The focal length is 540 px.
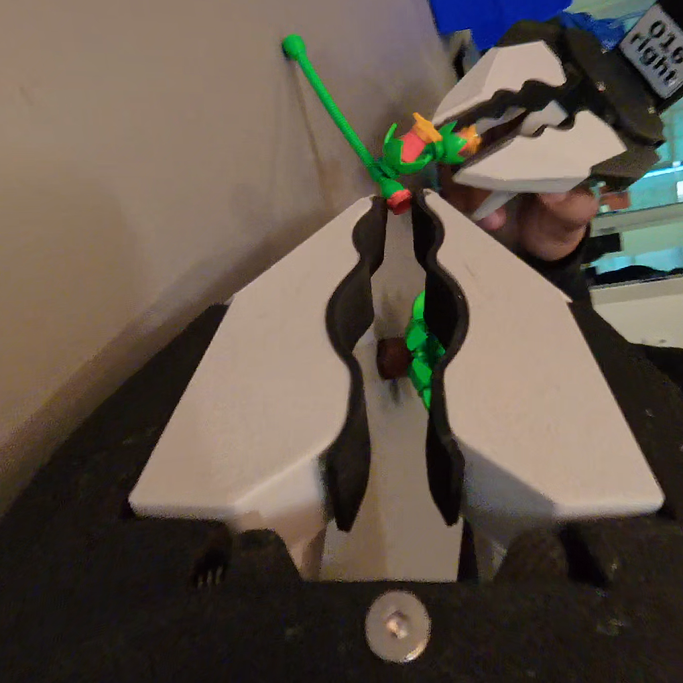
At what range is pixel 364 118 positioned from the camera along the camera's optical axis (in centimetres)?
22.5

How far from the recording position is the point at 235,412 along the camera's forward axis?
0.264 feet

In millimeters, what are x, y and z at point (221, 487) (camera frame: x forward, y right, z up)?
(72, -14, -17)

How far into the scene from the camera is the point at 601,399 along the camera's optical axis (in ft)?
0.250

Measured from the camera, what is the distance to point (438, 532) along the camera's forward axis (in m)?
0.257

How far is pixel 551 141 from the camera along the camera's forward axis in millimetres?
192

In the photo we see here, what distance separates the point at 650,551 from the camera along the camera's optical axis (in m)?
0.061

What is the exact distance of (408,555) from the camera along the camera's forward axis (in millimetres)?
221

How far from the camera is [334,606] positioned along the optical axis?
0.185ft

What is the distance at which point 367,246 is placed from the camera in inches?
4.60

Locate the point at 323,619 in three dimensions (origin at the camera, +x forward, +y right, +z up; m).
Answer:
(0.056, -0.001, -0.025)
